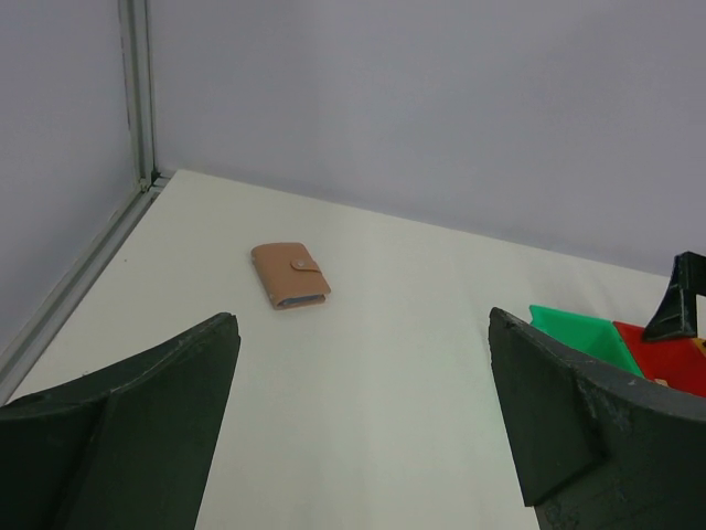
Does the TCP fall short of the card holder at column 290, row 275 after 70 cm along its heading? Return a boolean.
false

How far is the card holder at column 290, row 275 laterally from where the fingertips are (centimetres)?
left: 9.2

